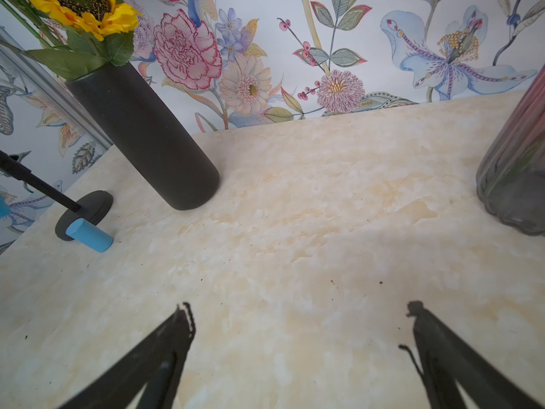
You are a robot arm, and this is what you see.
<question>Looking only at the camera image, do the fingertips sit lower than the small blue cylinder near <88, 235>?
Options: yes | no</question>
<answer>yes</answer>
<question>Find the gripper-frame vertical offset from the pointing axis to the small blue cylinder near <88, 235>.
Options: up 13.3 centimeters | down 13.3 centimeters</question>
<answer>down 13.3 centimeters</answer>
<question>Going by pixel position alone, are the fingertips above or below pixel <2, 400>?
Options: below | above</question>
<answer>above</answer>
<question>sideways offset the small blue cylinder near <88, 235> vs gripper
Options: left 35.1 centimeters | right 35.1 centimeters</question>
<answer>left 35.1 centimeters</answer>
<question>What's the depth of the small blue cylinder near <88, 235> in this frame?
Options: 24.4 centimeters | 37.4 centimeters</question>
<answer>37.4 centimeters</answer>
